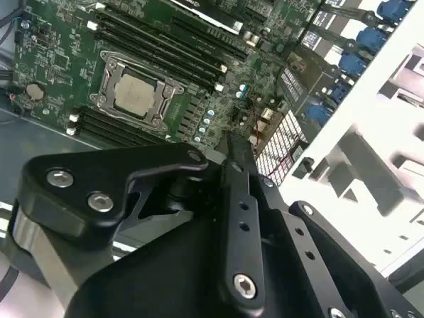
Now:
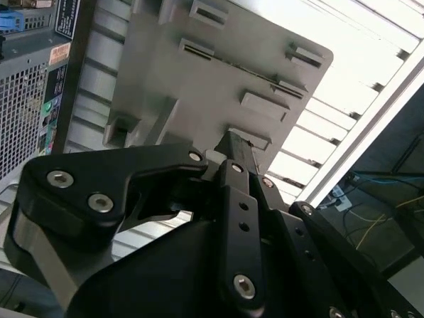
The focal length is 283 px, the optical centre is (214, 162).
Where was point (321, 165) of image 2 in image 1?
out of view
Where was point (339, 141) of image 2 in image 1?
out of view
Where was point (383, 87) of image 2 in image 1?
out of view
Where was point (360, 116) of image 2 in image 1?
out of view
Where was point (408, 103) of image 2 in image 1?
out of view
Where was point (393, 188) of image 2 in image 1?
out of view
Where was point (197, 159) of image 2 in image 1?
on the gripper
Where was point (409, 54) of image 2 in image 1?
out of view
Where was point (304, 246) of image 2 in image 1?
on the gripper
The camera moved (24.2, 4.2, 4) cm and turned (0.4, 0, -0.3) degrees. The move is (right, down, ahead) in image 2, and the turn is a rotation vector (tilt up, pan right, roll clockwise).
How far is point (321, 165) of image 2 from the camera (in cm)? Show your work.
In image 1: out of view, so can't triangulate
Estimated depth ≈ 38.5 cm
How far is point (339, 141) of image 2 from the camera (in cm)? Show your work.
In image 1: out of view, so can't triangulate
Estimated depth ≈ 36.7 cm
